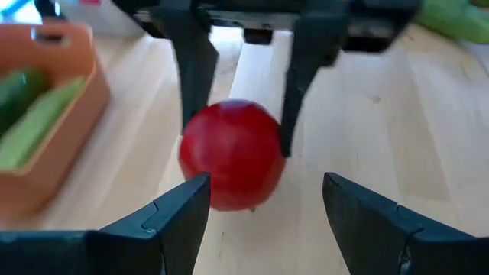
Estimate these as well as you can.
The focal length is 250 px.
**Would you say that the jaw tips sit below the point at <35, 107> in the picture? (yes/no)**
yes

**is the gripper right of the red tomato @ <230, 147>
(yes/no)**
yes

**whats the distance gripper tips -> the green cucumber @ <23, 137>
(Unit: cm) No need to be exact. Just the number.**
25

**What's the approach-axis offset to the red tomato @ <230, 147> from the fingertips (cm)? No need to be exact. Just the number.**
3

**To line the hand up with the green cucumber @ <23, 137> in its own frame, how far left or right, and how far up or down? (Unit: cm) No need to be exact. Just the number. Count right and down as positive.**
(-22, 2)

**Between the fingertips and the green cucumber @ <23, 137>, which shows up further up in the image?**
the green cucumber @ <23, 137>

